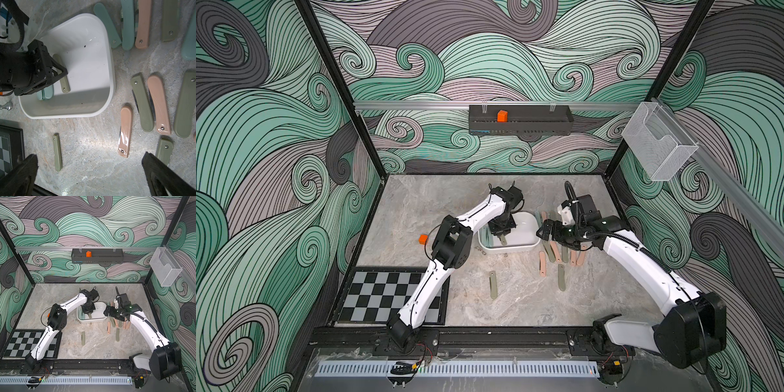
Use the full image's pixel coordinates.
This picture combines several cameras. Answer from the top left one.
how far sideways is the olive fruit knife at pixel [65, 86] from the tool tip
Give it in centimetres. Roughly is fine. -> 6 centimetres left
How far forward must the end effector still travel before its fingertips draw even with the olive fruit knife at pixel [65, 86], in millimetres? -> about 196 millimetres
